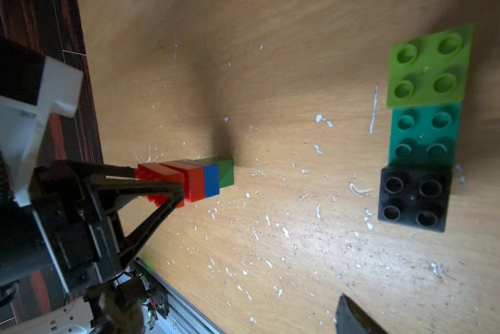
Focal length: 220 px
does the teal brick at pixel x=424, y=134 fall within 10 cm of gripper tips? no
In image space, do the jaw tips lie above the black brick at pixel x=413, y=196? No.
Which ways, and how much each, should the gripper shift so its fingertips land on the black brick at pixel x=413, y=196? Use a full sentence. The move that takes the tool tip to the black brick at pixel x=413, y=196, in its own frame, is 9.9 cm right, 2.8 cm up and 4.5 cm forward.
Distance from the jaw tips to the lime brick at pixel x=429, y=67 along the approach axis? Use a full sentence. Along the gripper's pointing direction, the lime brick at pixel x=429, y=67 lies ahead of the fingertips by 6.0 cm.
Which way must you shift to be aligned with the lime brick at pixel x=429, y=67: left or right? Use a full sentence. Compared with the jaws, the lime brick at pixel x=429, y=67 is off to the right.
